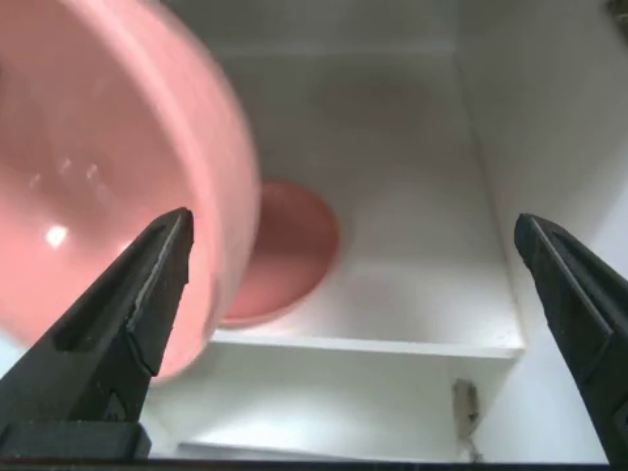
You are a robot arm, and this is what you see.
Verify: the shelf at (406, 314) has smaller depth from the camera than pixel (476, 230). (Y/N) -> Y
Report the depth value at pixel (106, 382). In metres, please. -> ~0.076 m
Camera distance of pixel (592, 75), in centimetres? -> ~23.3 cm
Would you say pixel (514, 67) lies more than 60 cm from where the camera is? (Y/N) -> N
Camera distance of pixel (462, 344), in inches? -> ~13.6 in
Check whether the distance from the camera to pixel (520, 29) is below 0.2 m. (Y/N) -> N
